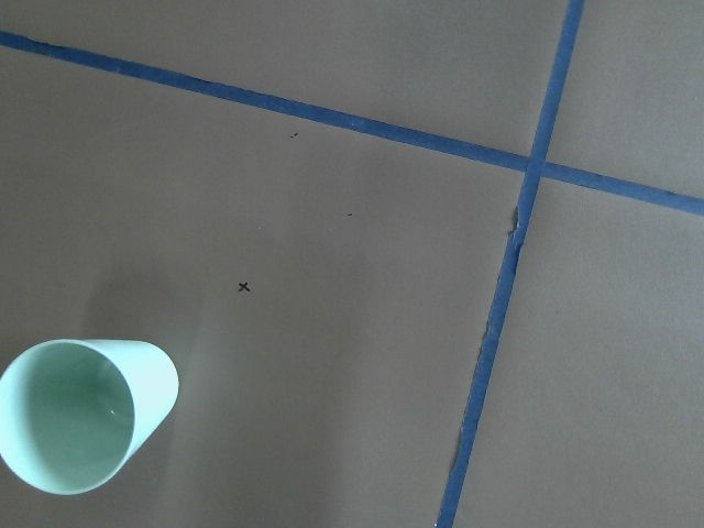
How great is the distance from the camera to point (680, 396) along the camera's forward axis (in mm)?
322

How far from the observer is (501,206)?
1.084 ft

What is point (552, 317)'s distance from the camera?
32.7cm

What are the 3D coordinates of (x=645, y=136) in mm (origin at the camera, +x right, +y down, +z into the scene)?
(189, -81, 328)

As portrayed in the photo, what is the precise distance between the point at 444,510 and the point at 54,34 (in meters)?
0.410

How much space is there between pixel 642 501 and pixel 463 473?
4.49 inches

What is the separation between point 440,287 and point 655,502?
0.191 meters

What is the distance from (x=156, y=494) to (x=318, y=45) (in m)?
0.314

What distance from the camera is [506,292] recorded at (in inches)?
12.92

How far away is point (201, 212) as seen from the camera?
33.8 cm

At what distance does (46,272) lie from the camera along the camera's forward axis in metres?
0.340

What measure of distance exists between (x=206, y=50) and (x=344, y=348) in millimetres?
219

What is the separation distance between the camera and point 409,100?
335 mm

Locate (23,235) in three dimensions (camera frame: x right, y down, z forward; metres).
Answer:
(-0.222, -0.018, 0.342)

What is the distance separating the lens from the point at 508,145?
0.332m

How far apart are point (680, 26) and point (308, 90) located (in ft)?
0.808

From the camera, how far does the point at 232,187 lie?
33.7 cm

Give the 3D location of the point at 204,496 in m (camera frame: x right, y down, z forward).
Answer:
(-0.097, 0.153, 0.331)
